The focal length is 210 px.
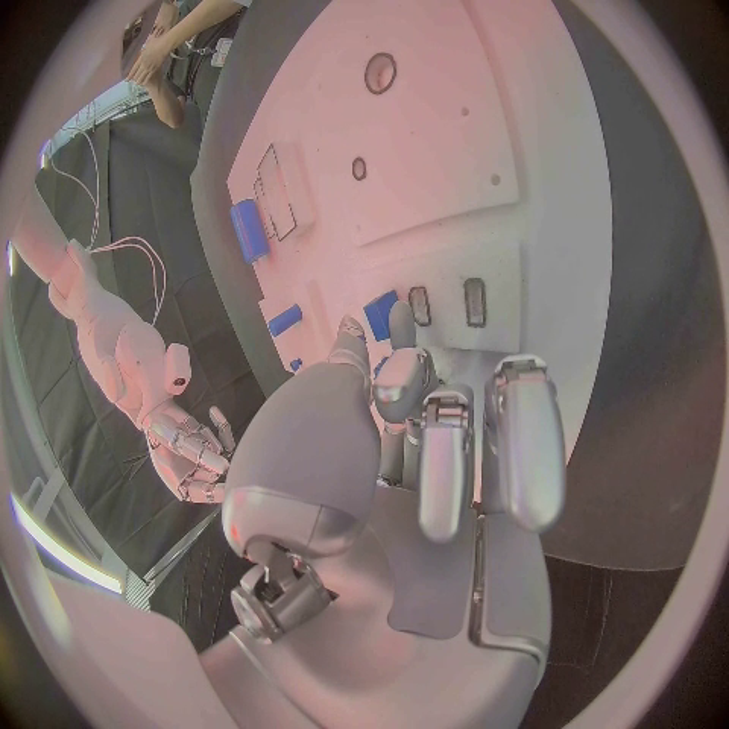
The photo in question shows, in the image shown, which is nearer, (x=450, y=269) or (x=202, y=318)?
(x=450, y=269)

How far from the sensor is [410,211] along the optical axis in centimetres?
10.6

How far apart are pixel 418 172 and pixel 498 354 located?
10.2 cm

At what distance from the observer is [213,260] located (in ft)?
1.432

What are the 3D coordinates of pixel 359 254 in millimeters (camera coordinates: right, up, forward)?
(-7, 71, 151)

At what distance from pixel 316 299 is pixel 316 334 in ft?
0.112

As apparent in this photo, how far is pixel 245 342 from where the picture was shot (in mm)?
548

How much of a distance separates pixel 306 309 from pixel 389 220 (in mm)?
131

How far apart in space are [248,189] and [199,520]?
133.9cm

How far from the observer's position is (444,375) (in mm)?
156

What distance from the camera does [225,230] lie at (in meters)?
0.314

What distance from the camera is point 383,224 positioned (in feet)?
0.398

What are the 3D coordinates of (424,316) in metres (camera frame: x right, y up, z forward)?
(0.038, 0.028, 0.134)

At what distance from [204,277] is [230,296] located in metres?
0.581

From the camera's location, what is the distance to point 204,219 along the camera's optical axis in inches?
14.50

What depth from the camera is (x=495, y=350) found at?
0.111m

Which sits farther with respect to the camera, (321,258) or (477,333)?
(321,258)

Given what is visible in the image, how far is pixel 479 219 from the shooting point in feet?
0.296

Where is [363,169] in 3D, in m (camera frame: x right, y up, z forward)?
(-0.003, 0.103, 0.110)

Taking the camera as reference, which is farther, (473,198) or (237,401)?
(237,401)

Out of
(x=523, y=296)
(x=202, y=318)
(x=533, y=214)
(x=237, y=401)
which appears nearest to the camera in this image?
(x=533, y=214)

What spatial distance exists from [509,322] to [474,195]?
0.191 ft

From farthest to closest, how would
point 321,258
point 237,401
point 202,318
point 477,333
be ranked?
point 237,401 > point 202,318 > point 321,258 > point 477,333
